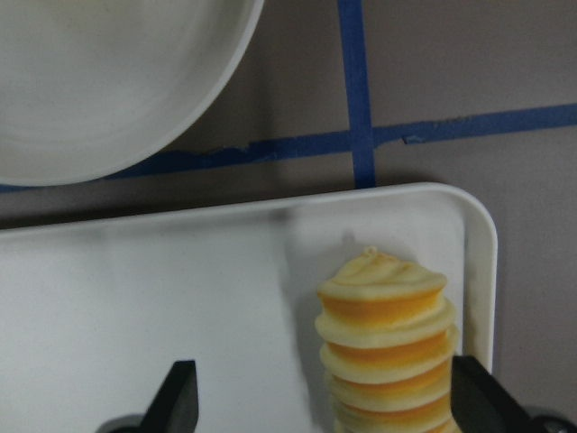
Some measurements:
Of the two, the spot at pixel (132,26) and the spot at pixel (297,259), the one nearest the camera is the spot at pixel (132,26).
Of the two, the spot at pixel (236,57) and the spot at pixel (468,238), the one nearest the camera is the spot at pixel (236,57).
Of the two, the spot at pixel (428,231) and the spot at pixel (192,391), the one nearest the camera is the spot at pixel (192,391).
From where the picture was taken, the spot at pixel (307,129) is about 7.5 inches away.
Going straight from the spot at pixel (468,238) to the spot at pixel (236,57) covers 5.4 inches.
A straight line from the spot at pixel (307,129) to the spot at pixel (428,231) would be 3.0 inches long.
